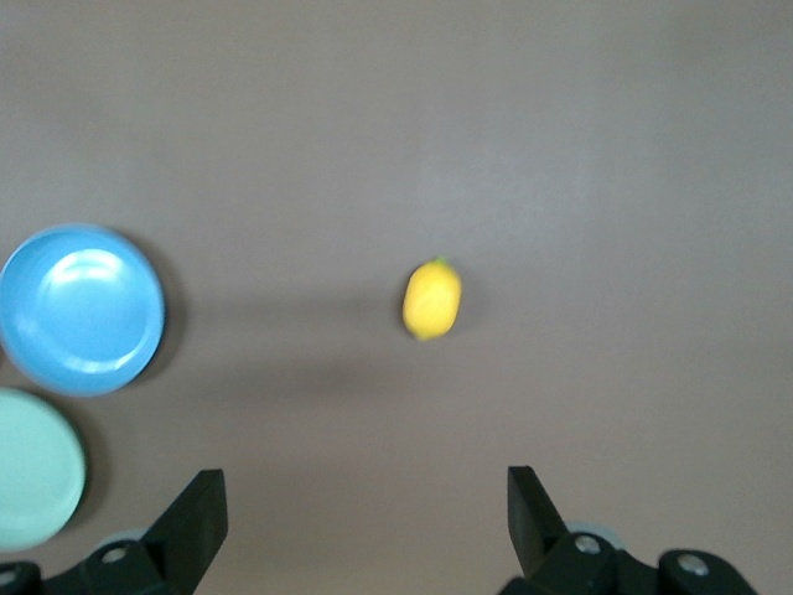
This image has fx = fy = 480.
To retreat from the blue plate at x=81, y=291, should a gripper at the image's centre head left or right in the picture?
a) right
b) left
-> a
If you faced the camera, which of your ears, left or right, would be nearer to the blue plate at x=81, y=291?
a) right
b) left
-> a
